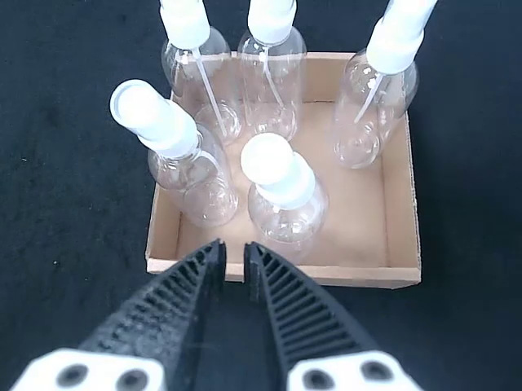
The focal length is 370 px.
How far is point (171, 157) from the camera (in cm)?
16.3
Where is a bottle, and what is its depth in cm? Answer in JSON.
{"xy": [272, 48], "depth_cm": 19.7}
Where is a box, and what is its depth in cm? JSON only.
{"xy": [367, 248], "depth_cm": 25.0}
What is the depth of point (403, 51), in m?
0.17
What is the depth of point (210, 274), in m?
0.11
